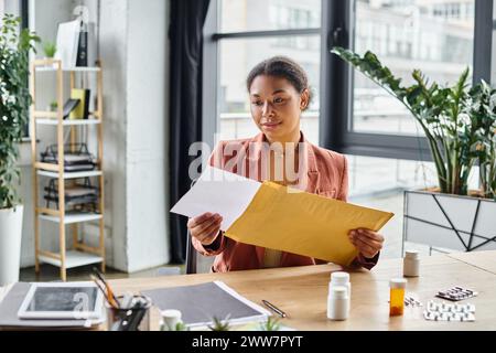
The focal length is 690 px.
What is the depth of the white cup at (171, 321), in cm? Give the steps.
Opposite edges: (161, 321), (182, 321)
Real size: about 4.2 cm
Apparent size = 182 - 161 = 21 px
Distance from the camera = focal length * real size / apparent size = 690 * 4.2 / 21 = 138.0 cm
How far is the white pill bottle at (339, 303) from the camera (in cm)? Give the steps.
Opposite edges: (339, 286), (337, 320)
Real size: about 8.2 cm
Apparent size = sqrt((339 - 337)^2 + (320 - 286)^2) = 34 px
Distance from the camera = focal length * real size / apparent size = 690 * 8.2 / 34 = 166.4 cm
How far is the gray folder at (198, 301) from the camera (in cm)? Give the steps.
Opposite edges: (142, 291), (269, 313)
Real size: about 32.0 cm
Apparent size = sqrt((269 - 142)^2 + (313 - 291)^2) = 129 px
Distance from the camera = focal length * real size / apparent size = 690 * 32.0 / 129 = 171.2 cm
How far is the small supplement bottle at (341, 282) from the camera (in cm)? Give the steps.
Opposite edges: (349, 273), (349, 296)
Real size: about 5.6 cm
Apparent size = 296 - 273 = 23 px
Distance from the camera = focal length * real size / apparent size = 690 * 5.6 / 23 = 168.0 cm
